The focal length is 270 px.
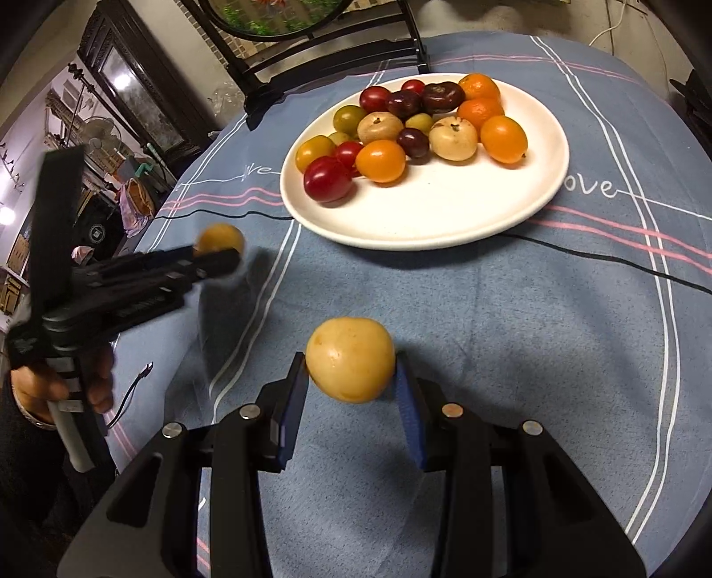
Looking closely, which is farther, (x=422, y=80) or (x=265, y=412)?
(x=422, y=80)

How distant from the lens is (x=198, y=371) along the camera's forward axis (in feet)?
0.680

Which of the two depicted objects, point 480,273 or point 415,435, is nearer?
point 415,435

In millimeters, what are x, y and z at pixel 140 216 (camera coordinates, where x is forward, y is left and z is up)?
(1505, 1550, 544)

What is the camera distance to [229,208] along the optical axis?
0.306m

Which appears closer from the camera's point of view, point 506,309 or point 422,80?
point 506,309

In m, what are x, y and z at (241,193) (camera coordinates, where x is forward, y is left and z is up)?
(0.309, 0.140, 0.122)

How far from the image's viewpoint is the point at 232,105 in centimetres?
108.5

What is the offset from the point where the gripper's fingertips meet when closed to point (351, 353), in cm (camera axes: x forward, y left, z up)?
(-2.6, 0.1, 1.2)

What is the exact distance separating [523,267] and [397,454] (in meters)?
0.131

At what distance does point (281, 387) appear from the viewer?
0.090 m

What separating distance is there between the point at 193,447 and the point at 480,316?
0.494 feet

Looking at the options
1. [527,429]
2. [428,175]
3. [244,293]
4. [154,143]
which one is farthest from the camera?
[154,143]

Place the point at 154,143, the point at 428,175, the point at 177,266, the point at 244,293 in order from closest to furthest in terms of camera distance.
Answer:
1. the point at 177,266
2. the point at 428,175
3. the point at 244,293
4. the point at 154,143

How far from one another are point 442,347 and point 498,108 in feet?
0.661

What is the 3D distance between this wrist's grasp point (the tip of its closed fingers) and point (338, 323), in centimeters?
2.9

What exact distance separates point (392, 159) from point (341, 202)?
5.7 cm

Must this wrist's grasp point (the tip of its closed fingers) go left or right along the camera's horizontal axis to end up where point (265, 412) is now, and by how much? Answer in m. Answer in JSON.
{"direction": "left", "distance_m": 0.028}

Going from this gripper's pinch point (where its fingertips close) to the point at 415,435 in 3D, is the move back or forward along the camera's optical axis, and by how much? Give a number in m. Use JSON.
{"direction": "back", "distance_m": 0.057}

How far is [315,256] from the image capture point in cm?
21.7

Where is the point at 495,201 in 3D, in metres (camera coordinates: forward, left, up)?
(0.168, -0.101, 0.063)

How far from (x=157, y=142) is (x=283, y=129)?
165.3 cm

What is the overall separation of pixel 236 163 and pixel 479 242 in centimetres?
37.7

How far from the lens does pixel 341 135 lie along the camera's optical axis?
9.35 inches

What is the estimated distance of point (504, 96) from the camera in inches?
7.45

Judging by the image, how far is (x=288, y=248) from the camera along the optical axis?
9.22 inches

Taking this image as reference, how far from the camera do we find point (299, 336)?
0.618 feet
